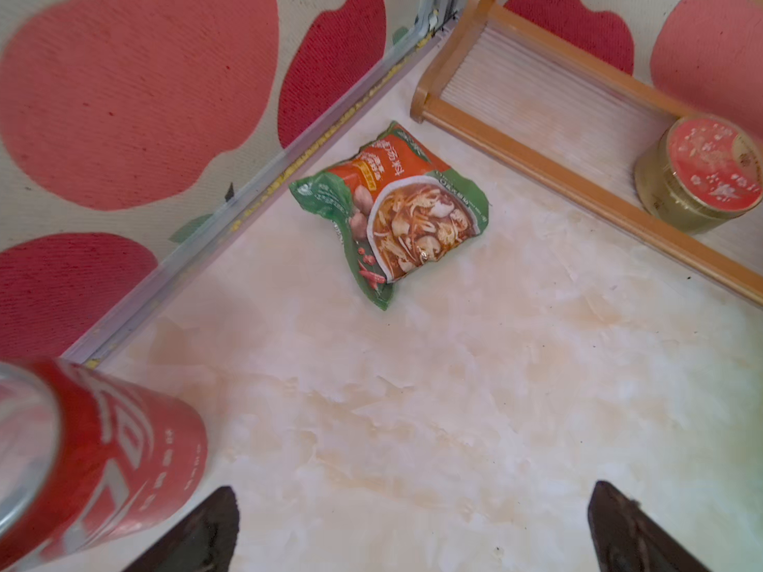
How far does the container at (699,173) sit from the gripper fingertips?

That's about 36.7 centimeters.

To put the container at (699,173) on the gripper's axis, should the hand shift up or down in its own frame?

Go up.

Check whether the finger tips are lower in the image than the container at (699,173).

Yes.

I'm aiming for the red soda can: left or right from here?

I'm going with left.

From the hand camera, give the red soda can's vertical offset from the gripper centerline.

The red soda can is 0.3 centimeters up.

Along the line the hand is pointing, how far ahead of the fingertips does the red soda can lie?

About 1.1 centimeters.

